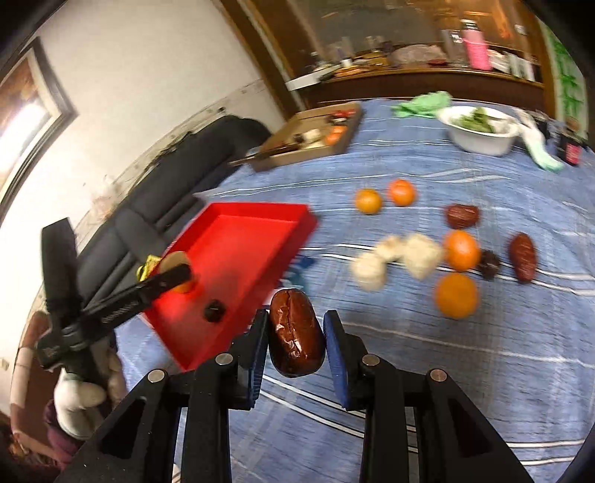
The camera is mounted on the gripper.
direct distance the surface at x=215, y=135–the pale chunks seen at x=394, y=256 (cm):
130.5
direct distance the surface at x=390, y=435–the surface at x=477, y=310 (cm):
16.1
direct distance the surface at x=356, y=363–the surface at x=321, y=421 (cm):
10.7
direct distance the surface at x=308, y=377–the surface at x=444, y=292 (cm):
12.8
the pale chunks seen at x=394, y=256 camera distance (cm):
19.0
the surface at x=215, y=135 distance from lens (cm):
114.2
